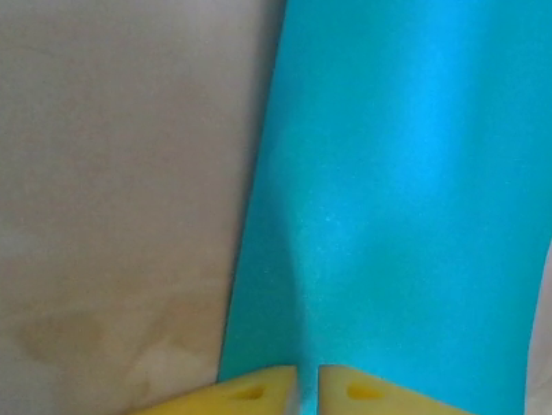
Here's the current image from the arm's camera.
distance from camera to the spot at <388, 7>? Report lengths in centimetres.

About 8.0 cm from the camera.

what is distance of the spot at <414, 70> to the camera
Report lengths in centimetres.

Estimated at 8.8 cm.

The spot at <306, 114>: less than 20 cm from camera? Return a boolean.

True

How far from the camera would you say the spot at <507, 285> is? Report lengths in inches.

It's roughly 5.2 in from the lens.

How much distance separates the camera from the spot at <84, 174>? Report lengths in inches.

About 2.4 in from the camera.

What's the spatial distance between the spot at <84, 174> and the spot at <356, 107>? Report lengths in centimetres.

Roughly 4.2 cm.

